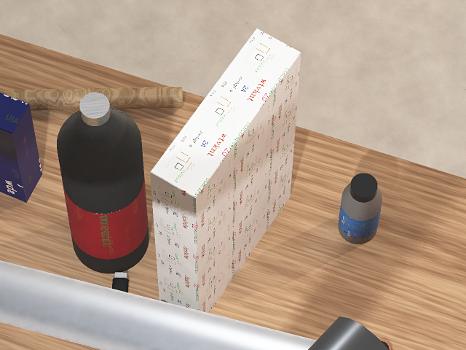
Looking through the camera, pixel column 110, row 313 is about 1.51 m away.
The box located at column 226, row 174 appears at a camera distance of 1.84 m.
The camera is separated from pixel column 155, row 111 by 2.20 m.
Straight-line distance, the box located at column 226, row 174 to pixel column 247, row 337: 0.41 m.
The photo places the bottle located at column 360, row 209 at a depth of 2.05 m.
Out of pixel column 247, row 337 and pixel column 203, row 56, the one further from the camera is pixel column 203, row 56.
From the viewpoint of this photo, pixel column 222, row 262 is 2.01 m away.
